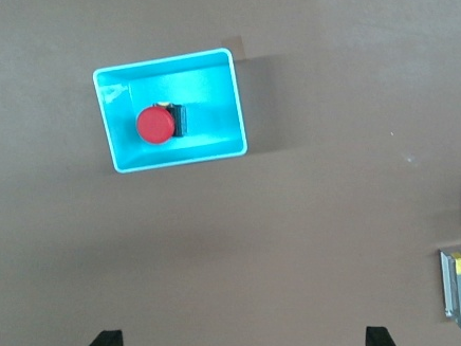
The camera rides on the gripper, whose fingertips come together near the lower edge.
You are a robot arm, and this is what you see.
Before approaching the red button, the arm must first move 10.8 cm to the left and 9.9 cm up.
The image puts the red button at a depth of 41.4 cm.
